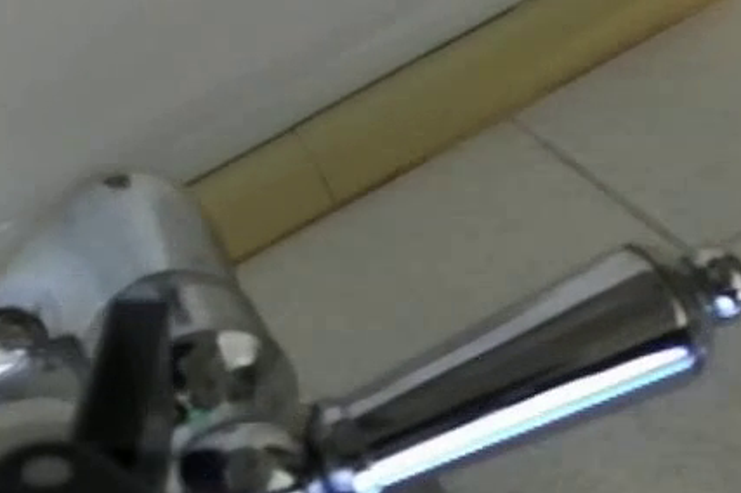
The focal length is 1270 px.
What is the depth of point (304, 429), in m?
0.17
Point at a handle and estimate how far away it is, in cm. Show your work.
Pixel: (599, 341)
Opposite edges: (509, 310), (554, 424)
Size in the image = sqrt((554 - 509)^2 + (424 - 310)^2) = 123 px
Actual size: about 1.6 cm
Depth = focal length * actual size / size in the image = 1270 * 1.6 / 123 = 16.5 cm
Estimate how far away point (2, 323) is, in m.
0.20
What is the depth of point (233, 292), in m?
0.19
